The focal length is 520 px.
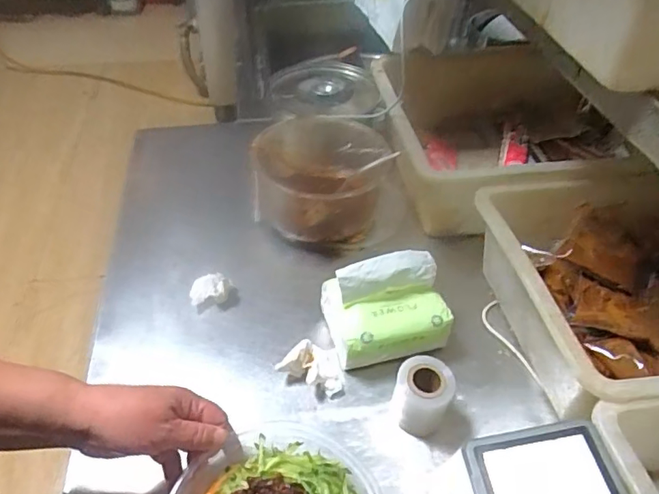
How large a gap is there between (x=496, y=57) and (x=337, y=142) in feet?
0.981

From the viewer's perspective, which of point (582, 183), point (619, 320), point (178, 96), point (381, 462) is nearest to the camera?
point (381, 462)

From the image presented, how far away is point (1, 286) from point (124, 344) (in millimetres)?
1218

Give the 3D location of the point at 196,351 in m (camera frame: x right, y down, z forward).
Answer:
(-0.145, 0.114, 0.569)

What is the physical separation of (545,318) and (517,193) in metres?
0.195

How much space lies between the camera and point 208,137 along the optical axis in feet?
2.791

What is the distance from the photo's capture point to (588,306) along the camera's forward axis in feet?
1.844

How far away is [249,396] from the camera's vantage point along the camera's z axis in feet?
1.771

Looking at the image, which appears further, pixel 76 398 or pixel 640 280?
pixel 640 280

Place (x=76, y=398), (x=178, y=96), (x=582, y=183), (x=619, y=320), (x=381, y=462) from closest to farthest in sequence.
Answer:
1. (x=76, y=398)
2. (x=381, y=462)
3. (x=619, y=320)
4. (x=582, y=183)
5. (x=178, y=96)

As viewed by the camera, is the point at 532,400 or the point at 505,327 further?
the point at 505,327

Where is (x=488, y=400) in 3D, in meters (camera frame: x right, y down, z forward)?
(0.162, 0.156, 0.541)

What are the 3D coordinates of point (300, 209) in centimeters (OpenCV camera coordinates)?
(-3.6, -4.6, 64.2)

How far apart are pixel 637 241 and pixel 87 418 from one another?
61.6 centimetres

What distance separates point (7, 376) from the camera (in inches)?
14.62

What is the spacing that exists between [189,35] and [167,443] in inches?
87.08

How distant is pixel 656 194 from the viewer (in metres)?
0.628

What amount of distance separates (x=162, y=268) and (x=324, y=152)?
0.847 ft

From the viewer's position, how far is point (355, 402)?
0.529 meters

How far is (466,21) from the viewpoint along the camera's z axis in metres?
0.952

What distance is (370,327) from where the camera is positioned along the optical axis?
531mm

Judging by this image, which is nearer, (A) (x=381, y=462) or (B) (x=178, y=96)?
(A) (x=381, y=462)

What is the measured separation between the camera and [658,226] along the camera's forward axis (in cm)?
62.6
